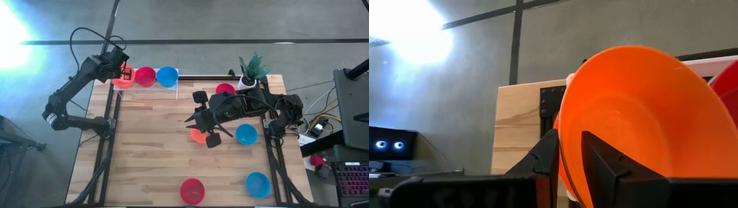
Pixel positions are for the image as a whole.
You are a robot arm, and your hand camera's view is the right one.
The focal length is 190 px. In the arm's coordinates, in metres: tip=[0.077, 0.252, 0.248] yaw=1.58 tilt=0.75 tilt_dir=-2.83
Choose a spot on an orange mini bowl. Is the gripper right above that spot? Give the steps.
Orange mini bowl: pixel (640, 115)
Where the gripper would land: (579, 145)
Gap right in the image: about 0.048 m
Gap up in the image: about 0.026 m
Image right, in the arm's axes = (cos(yaw), sin(yaw)) = (cos(1.58), sin(1.58)) = (-0.009, 1.000)
Image up, in the arm's axes = (-sin(yaw), cos(yaw)) = (-1.000, -0.009)
Move = gap right * image right + gap up * image up = 0.048 * (-0.009, 1.000) + 0.026 * (-1.000, -0.009) = (-0.026, 0.048) m
Goal = tip + move = (0.077, 0.252) + (-0.026, 0.048) = (0.051, 0.300) m
Length of the move = sqrt((-0.026)^2 + 0.048^2) = 0.055 m
Lined up (within 0.02 m)? 0.055 >= 0.02, so no
